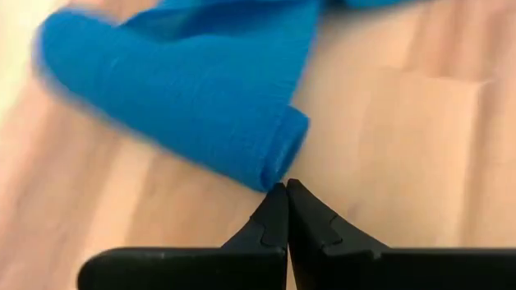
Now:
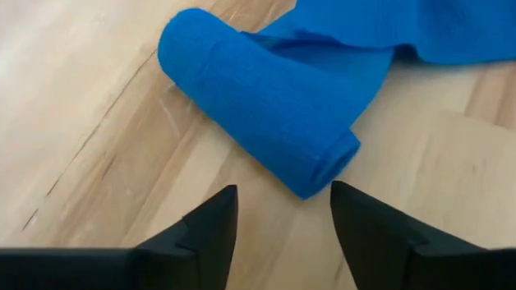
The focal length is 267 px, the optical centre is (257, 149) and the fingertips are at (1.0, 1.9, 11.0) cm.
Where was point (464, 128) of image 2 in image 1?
[406, 83]
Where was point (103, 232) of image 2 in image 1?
[32, 270]
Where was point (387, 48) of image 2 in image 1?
[310, 0]
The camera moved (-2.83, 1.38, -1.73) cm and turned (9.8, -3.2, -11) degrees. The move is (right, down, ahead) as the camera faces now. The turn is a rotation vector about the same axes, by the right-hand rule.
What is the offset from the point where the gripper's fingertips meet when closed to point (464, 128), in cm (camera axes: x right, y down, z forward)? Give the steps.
Match in image 1: (406, 83)
Lens distortion: small
Corrected for the turn = (406, 83) rotated by (-9.8, 3.2, 11) degrees = (429, 159)
Shift in x = 429 - 464 = -35 px
Pixels from centre = 429 - 257 = 172 px
Depth = (focal length * move right - pixels from centre * move ahead) / shift = (267 * (-2.83) - 172 * (-1.73)) / (-35) = (-755.61 - (-297.56)) / (-35) = -458.05 / (-35) = 13.1 cm
Right of the camera = (x - centre x) * depth / focal length = (464 - 257) * 13.1 / 267 = 10.2 cm
Down from the camera = (y - centre y) * depth / focal length = (128 - 149) * 13.1 / 267 = -1.0 cm
From the fingertips = (right, down, depth) - fingertips = (10.2, -1.0, 13.1) - (1.0, 1.9, 11.0) = (9.2, -2.9, 2.1) cm
Between the fingers? no
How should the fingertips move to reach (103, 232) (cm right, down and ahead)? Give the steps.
Match in image 1: (32, 270)
Lens distortion: small
Corrected for the turn = (32, 270) rotated by (-9.8, 3.2, 11) degrees = (16, 275)
Shift in x = 16 - 103 = -87 px
Pixels from centre = 16 - 257 = -241 px
Depth = (focal length * move right - pixels from centre * move ahead) / shift = (267 * (-2.83) - (-241) * (-1.73)) / (-87) = (-755.61 - 416.93) / (-87) = -1172.54 / (-87) = 13.5 cm
Right of the camera = (x - centre x) * depth / focal length = (103 - 257) * 13.5 / 267 = -7.8 cm
Down from the camera = (y - centre y) * depth / focal length = (232 - 149) * 13.5 / 267 = 4.2 cm
From the fingertips = (right, down, depth) - fingertips = (-7.8, 4.2, 13.5) - (1.0, 1.9, 11.0) = (-8.8, 2.3, 2.5) cm
Between the fingers? no
